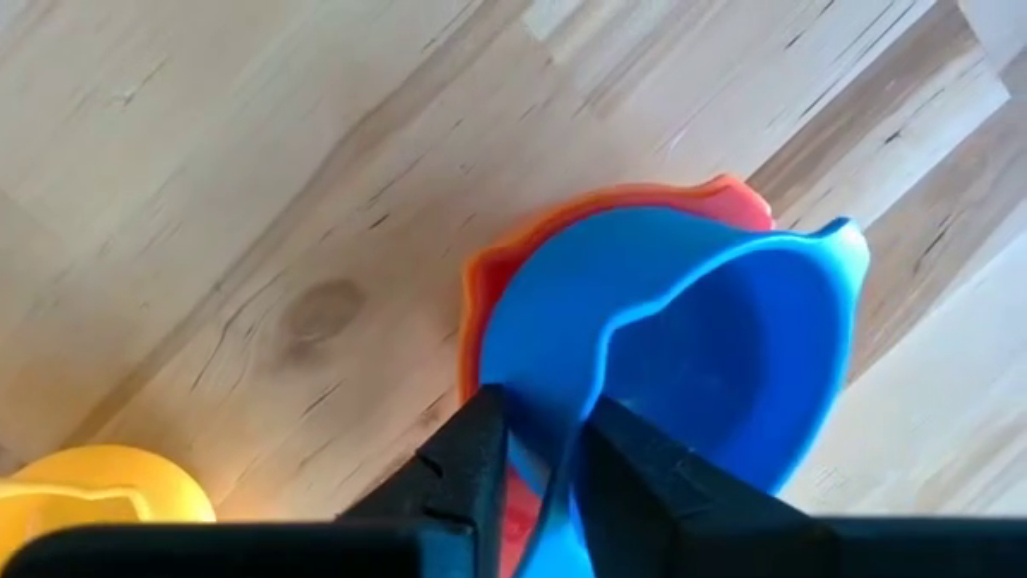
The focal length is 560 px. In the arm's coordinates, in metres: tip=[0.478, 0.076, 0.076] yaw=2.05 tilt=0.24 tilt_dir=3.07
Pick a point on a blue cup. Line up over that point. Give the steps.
Blue cup: at (686, 359)
Spot straight below the gripper: (541, 404)
Error right in the picture ~ 0.047 m
Error up in the picture ~ -0.001 m
Picture right, in the arm's axes = (cos(yaw), sin(yaw)) = (cos(2.05), sin(2.05)) = (-0.461, 0.887)
Picture up, in the arm's axes = (-sin(yaw), cos(yaw)) = (-0.887, -0.461)
Move = error right * picture right + error up * picture up = 0.047 * (-0.461, 0.887) + (-0.001) * (-0.887, -0.461) = (-0.021, 0.042) m
Target = tip + move = (0.478, 0.076) + (-0.021, 0.042) = (0.457, 0.118) m
Distance to move = sqrt((-0.021)**2 + 0.042**2) = 0.047 m
Lined up to begin with (within 0.02 m)? 0.047 >= 0.02, so no
